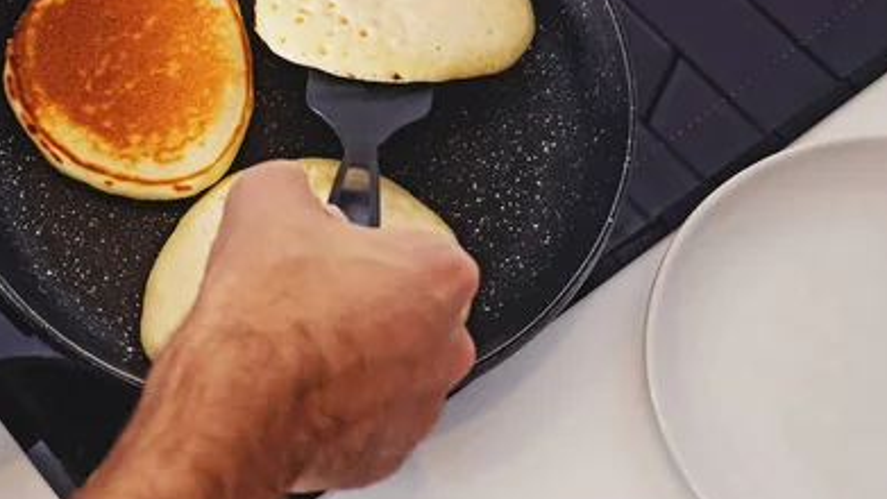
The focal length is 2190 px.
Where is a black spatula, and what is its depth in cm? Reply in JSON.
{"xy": [364, 134], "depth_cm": 87.5}
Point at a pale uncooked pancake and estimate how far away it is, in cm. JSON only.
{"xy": [203, 232], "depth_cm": 86.3}
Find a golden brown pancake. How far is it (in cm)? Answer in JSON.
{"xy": [134, 69], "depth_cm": 91.1}
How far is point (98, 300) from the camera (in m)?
0.883
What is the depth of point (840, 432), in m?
0.841
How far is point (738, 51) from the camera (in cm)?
90.5
